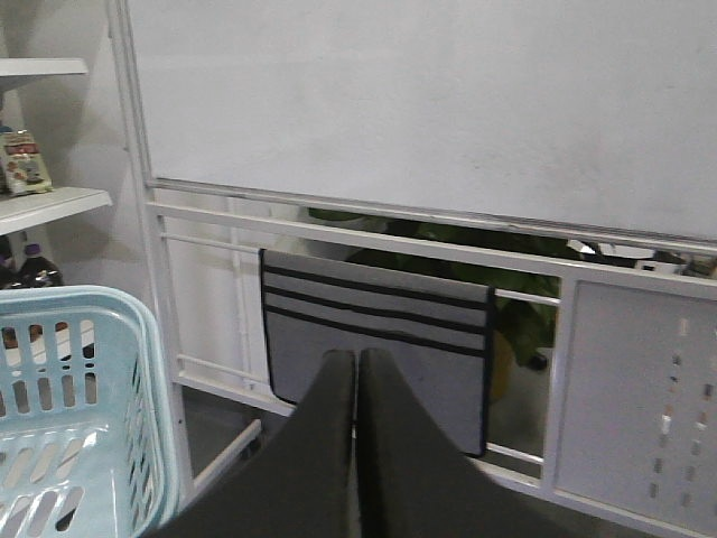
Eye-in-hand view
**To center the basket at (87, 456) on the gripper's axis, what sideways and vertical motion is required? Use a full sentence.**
The alignment correction needed for the basket at (87, 456) in gripper coordinates is 0.201 m left and 0.226 m down.

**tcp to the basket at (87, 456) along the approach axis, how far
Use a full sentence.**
In the gripper's forward direction, the gap from the tips to the basket at (87, 456) measures 0.241 m.

